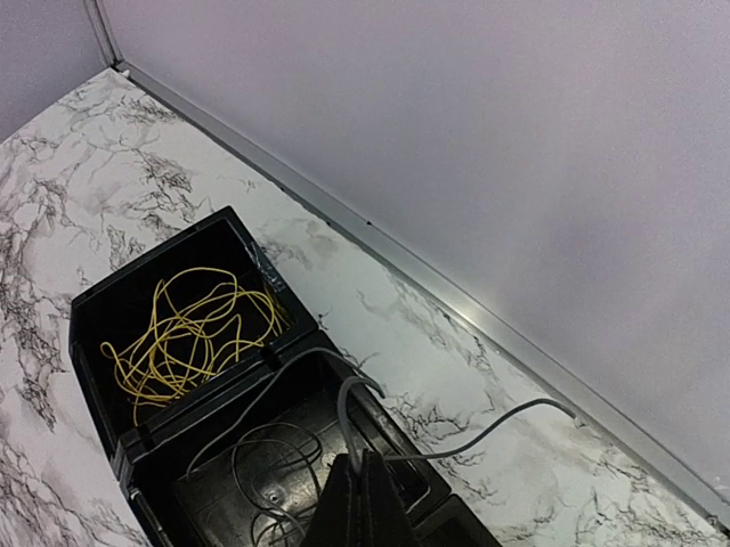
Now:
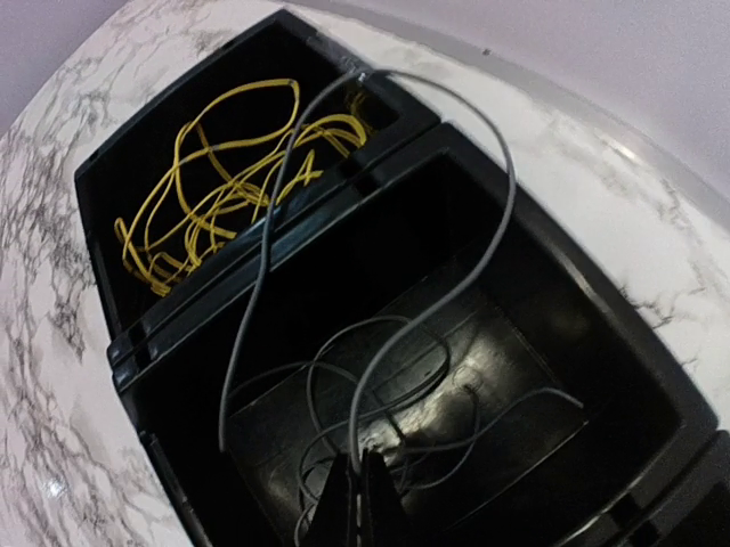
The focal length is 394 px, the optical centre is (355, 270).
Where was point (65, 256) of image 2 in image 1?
[31, 340]
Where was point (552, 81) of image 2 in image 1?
[412, 255]
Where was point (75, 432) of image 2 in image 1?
[47, 485]
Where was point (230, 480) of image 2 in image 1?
[182, 519]
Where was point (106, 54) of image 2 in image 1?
[62, 141]
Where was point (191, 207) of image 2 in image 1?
[149, 331]
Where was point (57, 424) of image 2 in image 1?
[29, 478]
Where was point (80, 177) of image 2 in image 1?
[78, 306]
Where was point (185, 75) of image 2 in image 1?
[158, 248]
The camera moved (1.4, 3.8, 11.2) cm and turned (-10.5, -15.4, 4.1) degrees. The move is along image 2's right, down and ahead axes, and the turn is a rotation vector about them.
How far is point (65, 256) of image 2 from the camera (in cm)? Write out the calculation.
Match in image 1: (31, 340)
Lens distortion: too large to triangulate
Estimated depth: about 26.5 cm
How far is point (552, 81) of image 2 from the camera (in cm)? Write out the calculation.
Match in image 1: (412, 255)
Lens distortion: too large to triangulate
Estimated depth: about 21.4 cm
